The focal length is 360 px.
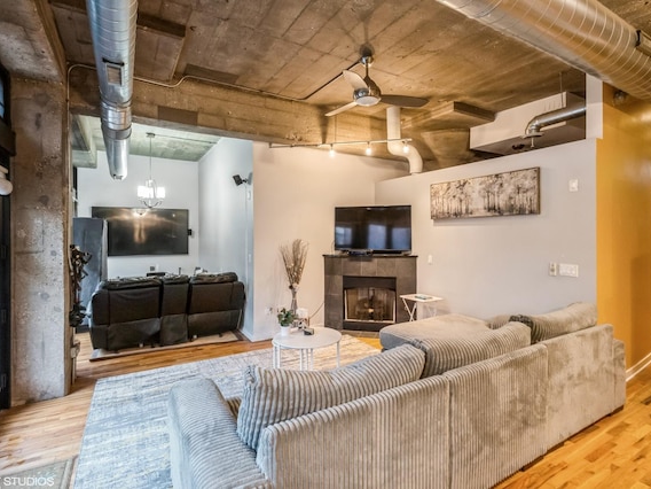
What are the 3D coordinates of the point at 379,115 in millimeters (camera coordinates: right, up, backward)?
(841, 1985, -5487)

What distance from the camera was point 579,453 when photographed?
2.43m

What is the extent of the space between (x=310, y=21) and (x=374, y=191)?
11.8 feet

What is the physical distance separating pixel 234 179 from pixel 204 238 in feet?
9.24

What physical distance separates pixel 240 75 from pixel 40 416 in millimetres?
3797

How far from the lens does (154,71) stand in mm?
3721

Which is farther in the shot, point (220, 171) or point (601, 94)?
point (220, 171)

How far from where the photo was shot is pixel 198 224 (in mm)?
8657

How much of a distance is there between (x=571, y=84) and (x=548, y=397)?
3.73 m

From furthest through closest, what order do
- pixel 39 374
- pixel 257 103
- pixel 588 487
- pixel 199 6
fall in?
pixel 257 103
pixel 39 374
pixel 199 6
pixel 588 487

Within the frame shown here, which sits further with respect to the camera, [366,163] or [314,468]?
[366,163]

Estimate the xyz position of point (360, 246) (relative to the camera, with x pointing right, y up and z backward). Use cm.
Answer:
(56, -3, -571)

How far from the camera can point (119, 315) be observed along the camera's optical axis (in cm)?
461

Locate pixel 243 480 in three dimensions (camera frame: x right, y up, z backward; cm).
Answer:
(-28, -81, -124)

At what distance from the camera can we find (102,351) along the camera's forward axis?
15.5 ft

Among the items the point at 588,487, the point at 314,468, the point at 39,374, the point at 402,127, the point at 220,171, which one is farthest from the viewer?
the point at 220,171

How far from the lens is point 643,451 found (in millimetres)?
2445

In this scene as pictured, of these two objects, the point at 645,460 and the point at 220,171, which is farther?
the point at 220,171

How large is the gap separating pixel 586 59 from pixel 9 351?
16.9 ft

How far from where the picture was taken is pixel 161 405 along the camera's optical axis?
10.5 feet

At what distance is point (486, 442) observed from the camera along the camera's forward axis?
2024 mm

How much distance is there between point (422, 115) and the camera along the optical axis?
532 centimetres

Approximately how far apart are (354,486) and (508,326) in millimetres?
1542
